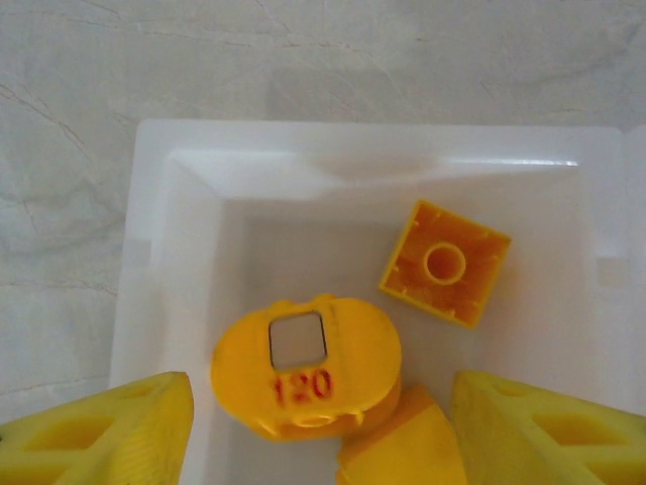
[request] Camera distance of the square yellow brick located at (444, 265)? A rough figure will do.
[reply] Roughly 5 inches.
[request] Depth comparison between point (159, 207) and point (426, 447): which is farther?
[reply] Point (426, 447).
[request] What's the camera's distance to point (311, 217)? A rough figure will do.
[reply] 7 inches from the camera.
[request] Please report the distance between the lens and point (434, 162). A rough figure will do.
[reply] 4 inches.
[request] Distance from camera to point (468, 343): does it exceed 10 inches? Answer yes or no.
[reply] No
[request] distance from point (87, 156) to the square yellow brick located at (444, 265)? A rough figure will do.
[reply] 7 inches or so.
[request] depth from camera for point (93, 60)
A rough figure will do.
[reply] It's about 8 inches away.
